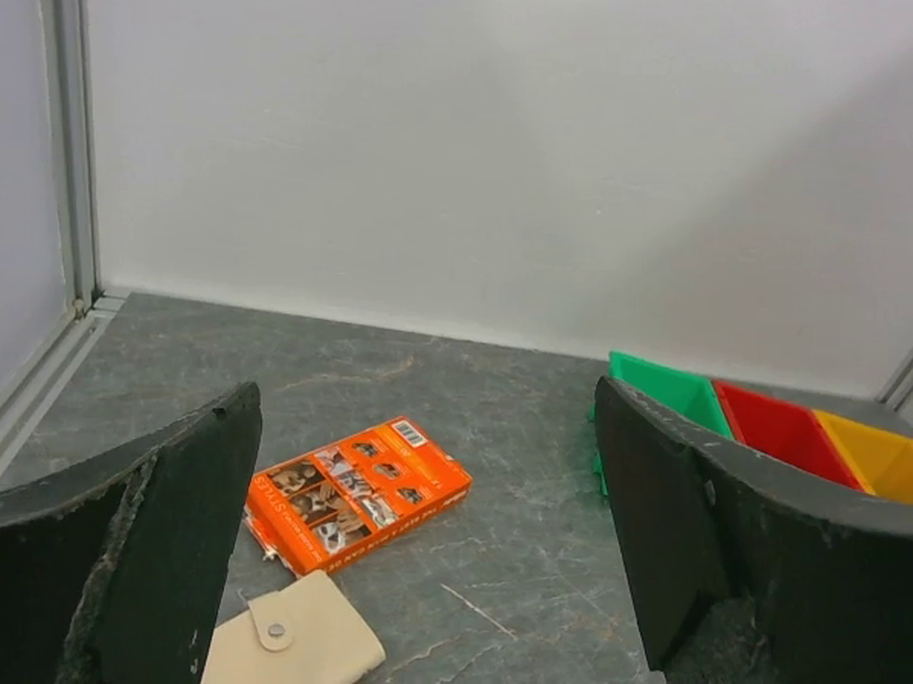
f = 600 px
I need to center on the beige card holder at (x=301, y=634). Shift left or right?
left

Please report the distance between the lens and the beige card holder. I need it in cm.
about 38.6 centimeters

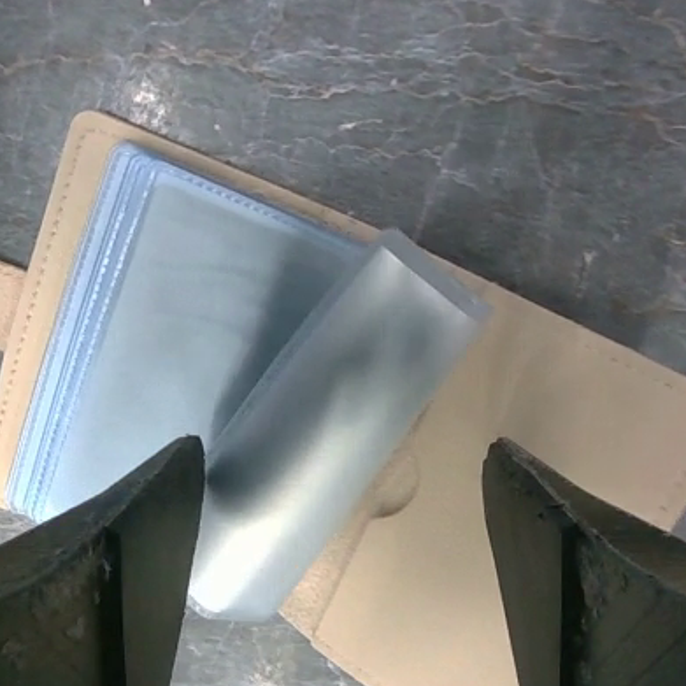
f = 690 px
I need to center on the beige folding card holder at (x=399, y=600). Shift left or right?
right

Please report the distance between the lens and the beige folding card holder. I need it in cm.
about 19.5 centimeters

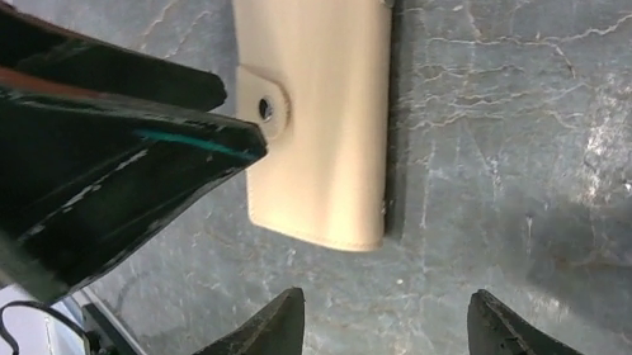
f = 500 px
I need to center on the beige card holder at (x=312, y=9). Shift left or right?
left

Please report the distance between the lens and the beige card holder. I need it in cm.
about 17.1 centimeters

